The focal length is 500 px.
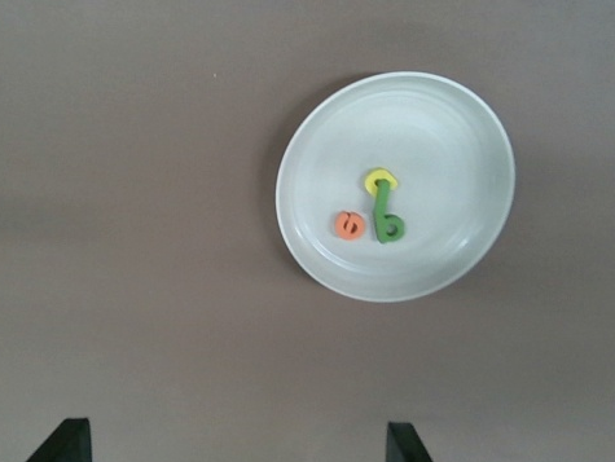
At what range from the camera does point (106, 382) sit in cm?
49.6

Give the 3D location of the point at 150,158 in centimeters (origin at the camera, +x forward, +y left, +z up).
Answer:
(41.8, 13.3, 6.1)

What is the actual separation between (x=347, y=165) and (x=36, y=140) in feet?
0.855

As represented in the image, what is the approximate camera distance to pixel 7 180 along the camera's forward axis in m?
0.415

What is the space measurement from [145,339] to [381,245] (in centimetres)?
24.6

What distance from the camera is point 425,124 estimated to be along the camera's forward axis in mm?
421

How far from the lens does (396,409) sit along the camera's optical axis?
0.533 m

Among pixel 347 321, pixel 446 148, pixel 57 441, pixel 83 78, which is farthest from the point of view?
pixel 347 321

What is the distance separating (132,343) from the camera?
48.2 cm

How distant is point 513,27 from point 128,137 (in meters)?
0.320

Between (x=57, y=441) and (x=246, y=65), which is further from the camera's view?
(x=246, y=65)

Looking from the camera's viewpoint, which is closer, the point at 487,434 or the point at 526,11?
the point at 526,11

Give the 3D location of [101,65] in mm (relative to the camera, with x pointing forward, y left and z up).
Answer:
(389, 163, 131)

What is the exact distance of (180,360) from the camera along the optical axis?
1.616ft

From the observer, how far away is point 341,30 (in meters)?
0.395

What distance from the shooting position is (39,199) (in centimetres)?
42.3

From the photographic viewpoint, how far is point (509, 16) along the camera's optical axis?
1.321ft

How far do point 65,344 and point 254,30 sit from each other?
34.4cm

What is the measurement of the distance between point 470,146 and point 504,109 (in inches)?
1.64

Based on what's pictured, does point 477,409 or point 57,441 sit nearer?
point 57,441

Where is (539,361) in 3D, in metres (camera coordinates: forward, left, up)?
(0.523, -0.238, -0.135)

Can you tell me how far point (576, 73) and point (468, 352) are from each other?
273 mm

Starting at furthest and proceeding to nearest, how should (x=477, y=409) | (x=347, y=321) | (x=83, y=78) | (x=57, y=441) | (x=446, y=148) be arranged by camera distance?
(x=477, y=409)
(x=347, y=321)
(x=446, y=148)
(x=83, y=78)
(x=57, y=441)
